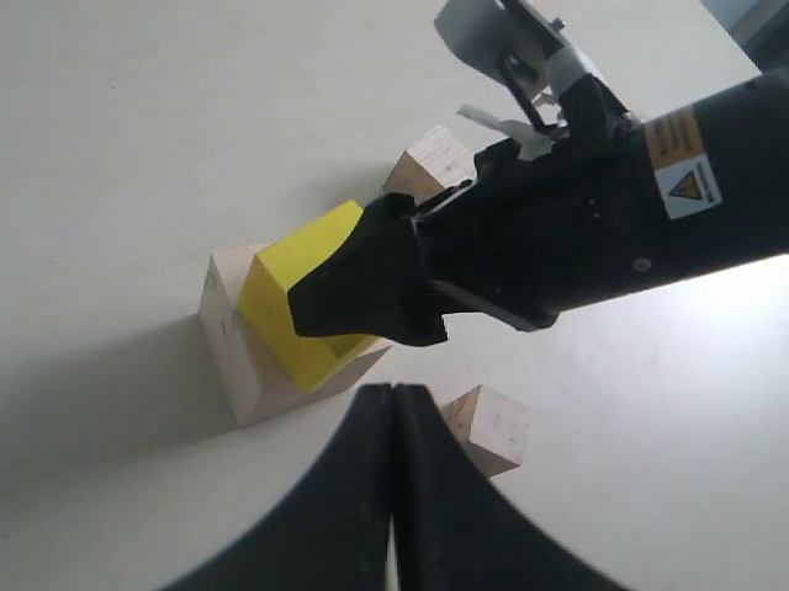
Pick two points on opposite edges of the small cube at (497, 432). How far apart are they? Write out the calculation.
Actual span ≈ 5.3 cm
Endpoints: (469, 392), (519, 463)
Span in the image = √((519 - 469)² + (463 - 392)²) = 87 px
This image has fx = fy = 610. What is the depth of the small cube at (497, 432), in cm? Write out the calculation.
Depth = focal length · actual span / span in the image = 610 · 5.3 / 87 = 37.2 cm
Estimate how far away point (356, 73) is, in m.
0.552
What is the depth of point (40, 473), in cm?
32.1
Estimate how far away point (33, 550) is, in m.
0.304
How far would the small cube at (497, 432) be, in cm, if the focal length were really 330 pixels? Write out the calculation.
Depth = focal length · actual span / span in the image = 330 · 5.3 / 87 = 20.1 cm
